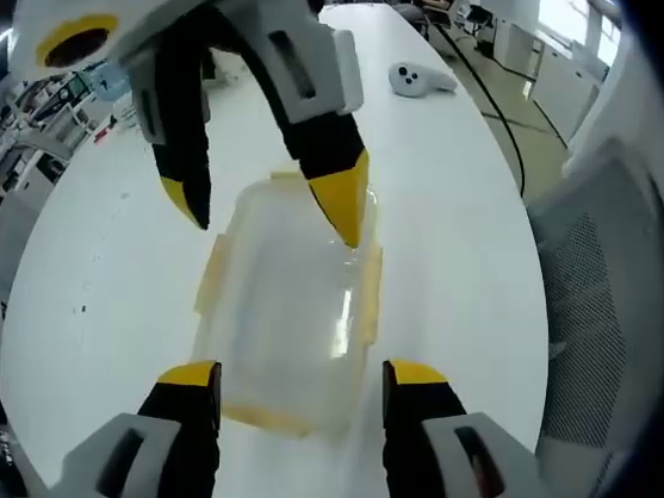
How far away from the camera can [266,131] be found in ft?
1.117

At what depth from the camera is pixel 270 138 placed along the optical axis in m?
0.331

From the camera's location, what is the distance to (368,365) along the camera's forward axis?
0.191 metres

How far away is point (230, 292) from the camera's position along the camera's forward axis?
0.229 meters

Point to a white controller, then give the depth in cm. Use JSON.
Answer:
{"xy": [422, 76], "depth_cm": 33.3}

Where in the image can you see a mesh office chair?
(610, 303)

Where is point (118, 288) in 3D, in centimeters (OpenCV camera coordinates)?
(-27.8, 5.4, 24.0)

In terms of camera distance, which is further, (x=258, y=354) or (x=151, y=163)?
(x=151, y=163)

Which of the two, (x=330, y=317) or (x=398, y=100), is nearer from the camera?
(x=330, y=317)

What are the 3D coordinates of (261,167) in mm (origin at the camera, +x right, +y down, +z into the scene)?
(-89, -105, 304)

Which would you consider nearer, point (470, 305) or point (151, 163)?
point (470, 305)

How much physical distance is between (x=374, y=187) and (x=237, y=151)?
202 mm

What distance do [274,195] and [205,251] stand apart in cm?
10.1

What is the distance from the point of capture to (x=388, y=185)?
274 millimetres

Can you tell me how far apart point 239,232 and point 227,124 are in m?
0.236

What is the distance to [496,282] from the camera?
211 mm

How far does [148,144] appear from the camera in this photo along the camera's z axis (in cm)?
38.8

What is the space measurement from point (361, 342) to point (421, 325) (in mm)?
54

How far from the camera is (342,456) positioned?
0.507ft

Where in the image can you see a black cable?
[497, 110]
